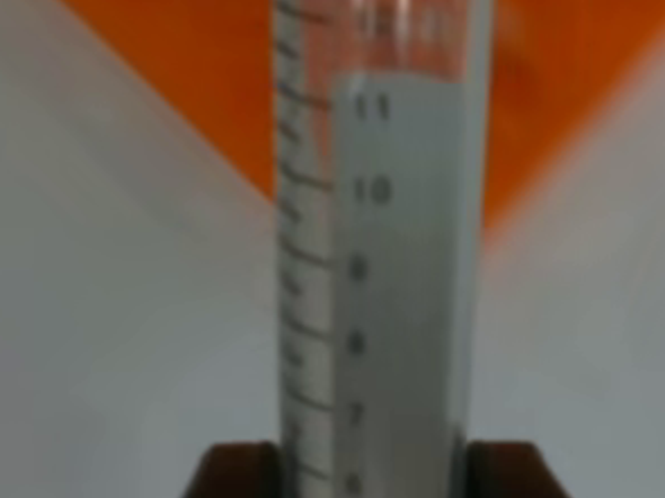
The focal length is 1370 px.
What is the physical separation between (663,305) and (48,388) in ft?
0.490

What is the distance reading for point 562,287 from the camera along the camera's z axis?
327 mm

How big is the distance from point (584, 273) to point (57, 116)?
0.137m

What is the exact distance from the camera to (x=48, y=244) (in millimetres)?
343

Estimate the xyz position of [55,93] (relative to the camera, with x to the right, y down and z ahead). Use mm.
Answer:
(-71, -40, 349)

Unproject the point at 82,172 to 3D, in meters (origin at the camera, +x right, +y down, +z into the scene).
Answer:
(-0.063, -0.019, 0.345)

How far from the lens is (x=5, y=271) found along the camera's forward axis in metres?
0.344

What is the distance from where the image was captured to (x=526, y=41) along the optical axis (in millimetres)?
301

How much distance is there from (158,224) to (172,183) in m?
0.011

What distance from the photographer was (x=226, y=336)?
0.335 metres

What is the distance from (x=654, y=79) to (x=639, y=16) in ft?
0.073

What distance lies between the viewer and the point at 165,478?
331 mm

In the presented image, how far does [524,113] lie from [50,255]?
0.122 metres

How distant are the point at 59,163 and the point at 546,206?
12.2cm

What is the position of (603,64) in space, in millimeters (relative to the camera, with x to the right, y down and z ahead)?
(62, -42, 314)

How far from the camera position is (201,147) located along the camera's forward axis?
0.342m

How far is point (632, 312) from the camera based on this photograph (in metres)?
0.324

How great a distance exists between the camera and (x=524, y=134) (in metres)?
0.315
